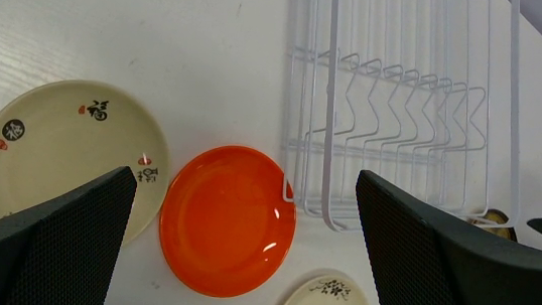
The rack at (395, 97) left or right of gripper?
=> right
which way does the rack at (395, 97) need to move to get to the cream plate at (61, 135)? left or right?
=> left
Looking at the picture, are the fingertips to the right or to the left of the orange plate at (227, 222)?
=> right
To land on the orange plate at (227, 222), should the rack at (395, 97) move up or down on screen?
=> down
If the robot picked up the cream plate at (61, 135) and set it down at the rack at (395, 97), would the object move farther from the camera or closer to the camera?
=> farther
